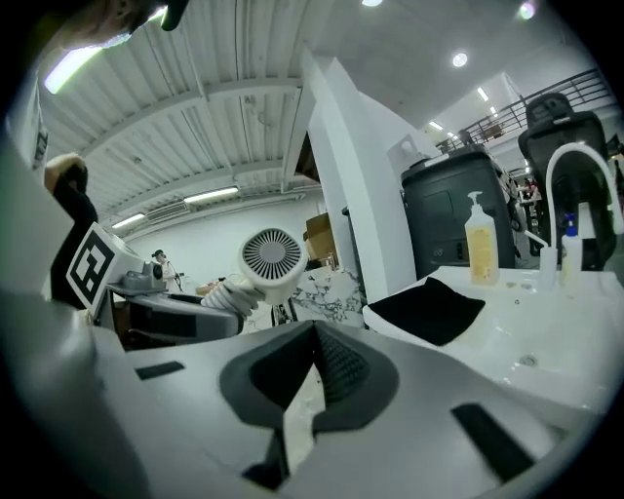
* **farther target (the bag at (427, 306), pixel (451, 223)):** Pixel (451, 223)
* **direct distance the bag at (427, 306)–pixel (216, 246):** 4.51 meters
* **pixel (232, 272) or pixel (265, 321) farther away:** Pixel (232, 272)
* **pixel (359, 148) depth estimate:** 0.69 meters
